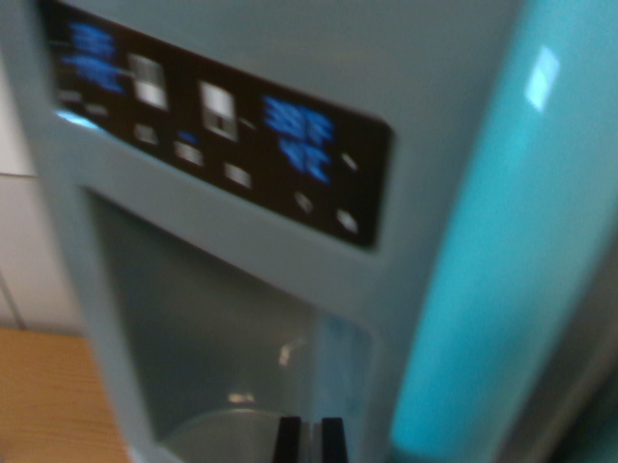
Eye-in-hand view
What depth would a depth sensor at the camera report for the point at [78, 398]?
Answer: The camera's distance to the point at [78, 398] comes out to 20.1 inches.
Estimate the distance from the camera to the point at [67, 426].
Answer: Relative to the camera, the point at [67, 426] sits at a depth of 19.4 inches.
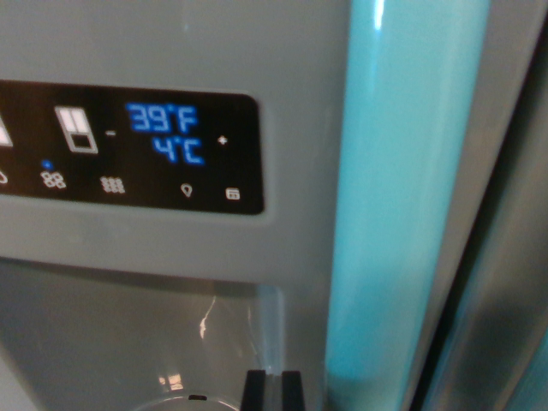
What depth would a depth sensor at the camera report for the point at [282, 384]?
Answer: The camera's distance to the point at [282, 384] comes out to 5.4 inches.
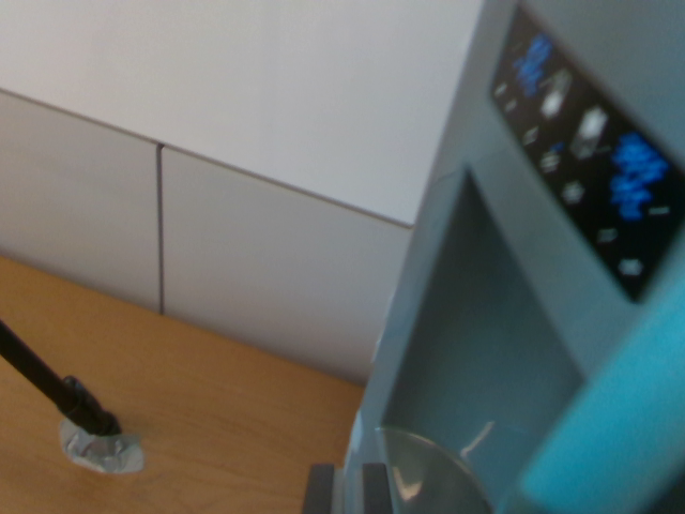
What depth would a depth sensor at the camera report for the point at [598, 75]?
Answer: The camera's distance to the point at [598, 75] comes out to 6.7 inches.
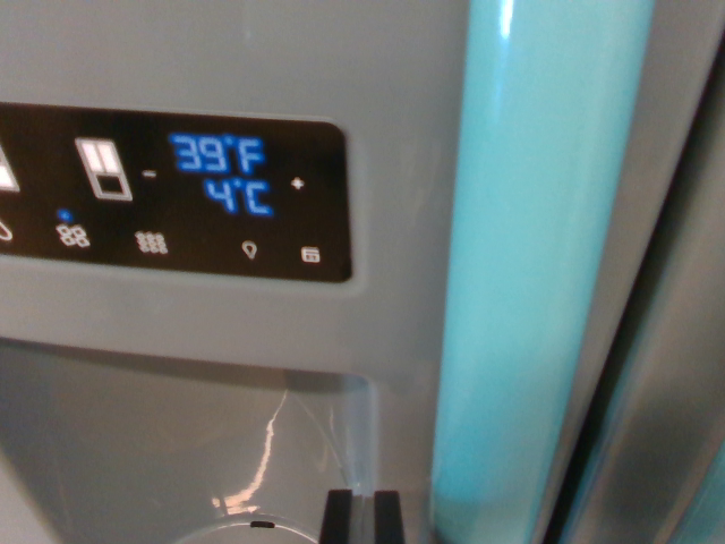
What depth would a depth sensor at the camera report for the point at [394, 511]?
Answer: The camera's distance to the point at [394, 511] comes out to 5.1 inches.
